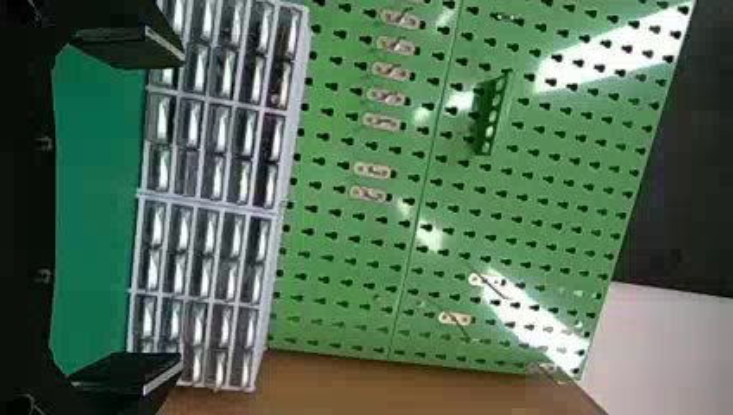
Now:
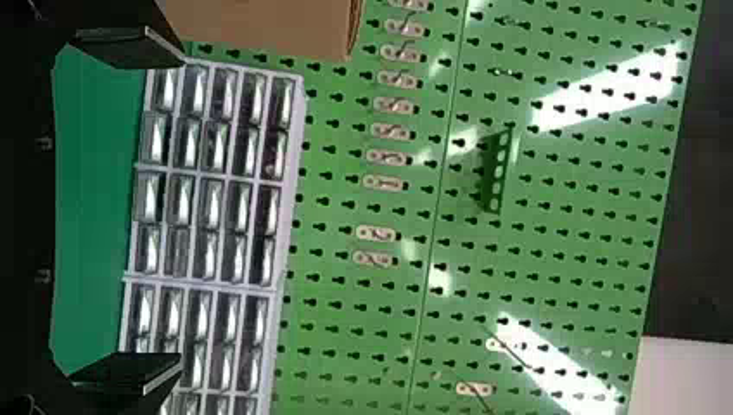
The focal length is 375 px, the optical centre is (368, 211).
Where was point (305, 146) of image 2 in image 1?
[308, 81]
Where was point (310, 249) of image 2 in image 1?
[309, 182]
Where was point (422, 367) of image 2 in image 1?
[409, 296]
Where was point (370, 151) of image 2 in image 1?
[371, 90]
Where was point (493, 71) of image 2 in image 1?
[495, 16]
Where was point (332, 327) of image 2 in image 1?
[328, 256]
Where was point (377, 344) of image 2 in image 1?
[369, 274]
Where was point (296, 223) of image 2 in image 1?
[297, 157]
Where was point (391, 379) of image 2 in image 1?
[380, 306]
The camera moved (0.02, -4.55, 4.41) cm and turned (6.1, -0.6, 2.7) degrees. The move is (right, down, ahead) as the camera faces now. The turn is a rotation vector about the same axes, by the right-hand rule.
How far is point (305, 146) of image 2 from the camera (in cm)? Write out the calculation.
In image 1: (308, 81)
Lens distortion: small
With the camera's turn undone = (308, 81) rotated by (-6.1, 0.6, -2.7) degrees = (309, 127)
Parallax in y = 127 - 146 = -19 px
Pixels from centre = 127 - 211 = -84 px
Depth = (focal length × move down - pixels from centre × move ahead) / parallax = (375 × (-4.55) - (-84) × 4.41) / (-19) = (-1706.25 - (-370.44)) / (-19) = -1335.81 / (-19) = 70.3 cm
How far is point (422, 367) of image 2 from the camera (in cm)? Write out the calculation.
In image 1: (409, 296)
Lens distortion: small
With the camera's turn undone = (409, 296) rotated by (-6.1, 0.6, -2.7) degrees = (419, 337)
Parallax in y = 337 - 367 = -30 px
Pixels from centre = 337 - 211 = 126 px
Depth = (focal length × move down - pixels from centre × move ahead) / parallax = (375 × (-4.55) - 126 × 4.41) / (-30) = (-1706.25 - 555.66) / (-30) = -2261.91 / (-30) = 75.4 cm
